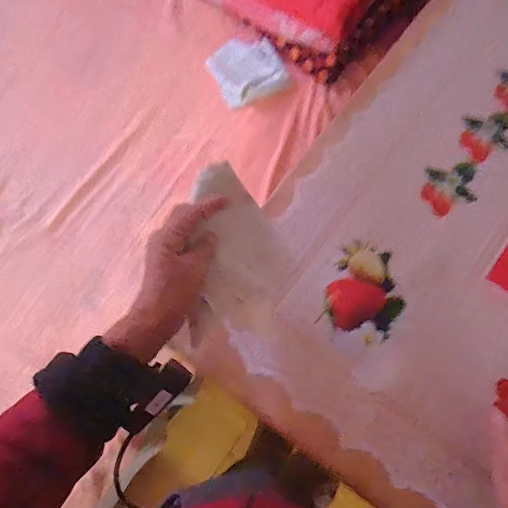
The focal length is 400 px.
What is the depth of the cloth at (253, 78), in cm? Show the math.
Opposite edges: (217, 85), (277, 53)
Real size ~ 15.0 cm
Size in pixels = sqrt((277 - 217)**2 + (85 - 53)**2) = 68 px
Depth = focal length * real size / size in pixels = 400 * 15.0 / 68 = 88.2 cm
